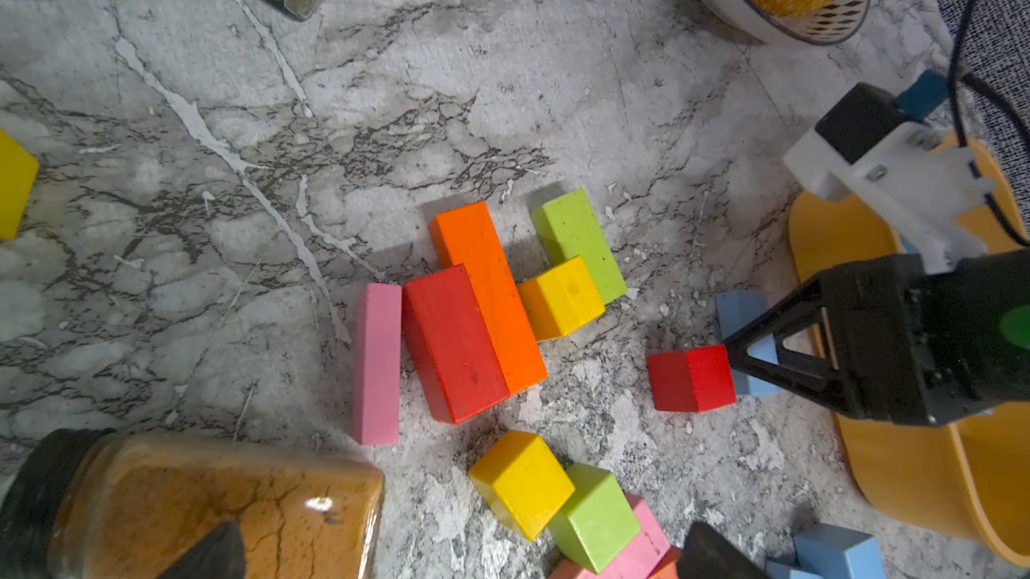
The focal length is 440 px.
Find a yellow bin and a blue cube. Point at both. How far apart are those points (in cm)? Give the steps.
Yellow bin: at (929, 486), depth ≈ 25.0 cm
Blue cube: at (837, 552), depth ≈ 24.4 cm
Gap in the image plane ≈ 6.6 cm
Depth gap = 25.0 - 24.4 = 0.6 cm
Straight-line distance = √(gap in the image plane² + depth gap²) = √(6.6² + 0.6²) = 6.6 cm
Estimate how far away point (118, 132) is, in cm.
17.9
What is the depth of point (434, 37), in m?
0.240
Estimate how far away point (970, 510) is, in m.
0.233
